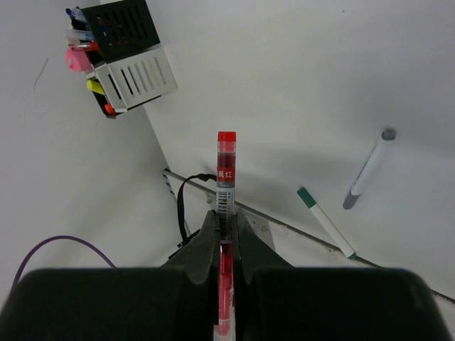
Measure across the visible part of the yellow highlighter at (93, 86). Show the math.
True span ≈ 3.6 cm
Opposite edges: (86, 84), (103, 89)
Span in pixels = √((103 - 86)² + (89 - 84)²) = 18 px
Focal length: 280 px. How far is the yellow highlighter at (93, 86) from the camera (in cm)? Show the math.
Distance from the camera = focal length × true span / span in pixels = 280 × 3.6 / 18 = 56.0 cm
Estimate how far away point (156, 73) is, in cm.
49.9
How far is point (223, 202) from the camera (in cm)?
13.4
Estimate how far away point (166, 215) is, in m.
0.915
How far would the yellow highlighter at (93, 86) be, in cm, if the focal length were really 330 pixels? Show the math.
Distance from the camera = focal length × true span / span in pixels = 330 × 3.6 / 18 = 66.0 cm
